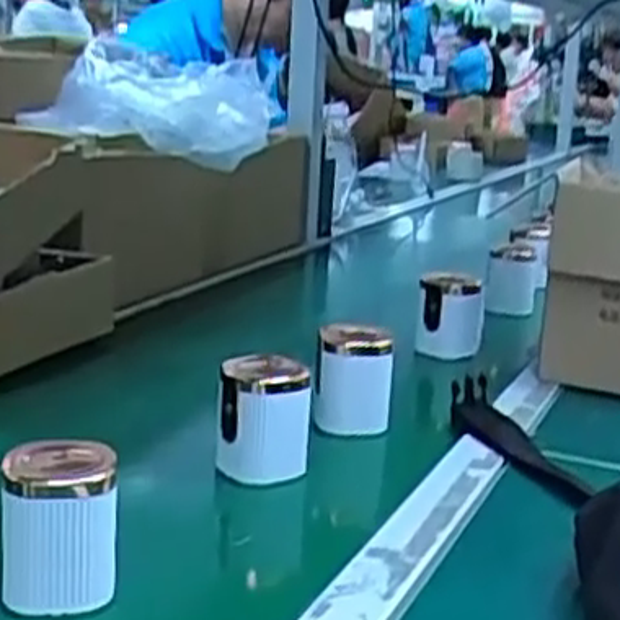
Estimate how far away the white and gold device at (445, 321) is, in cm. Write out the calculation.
Edge pixels: (449, 271), (449, 361)
Actual size ≈ 8.4 cm
Size in the image = 361 − 271 = 90 px
Focal length ≈ 1120 px
Depth = focal length × actual size ÷ size in the image = 1120 × 8.4 ÷ 90 = 104.5 cm
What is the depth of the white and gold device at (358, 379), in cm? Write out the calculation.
Edge pixels: (352, 323), (352, 436)
Actual size ≈ 8.3 cm
Size in the image = 436 − 323 = 113 px
Depth = focal length × actual size ÷ size in the image = 1120 × 8.3 ÷ 113 = 82.3 cm
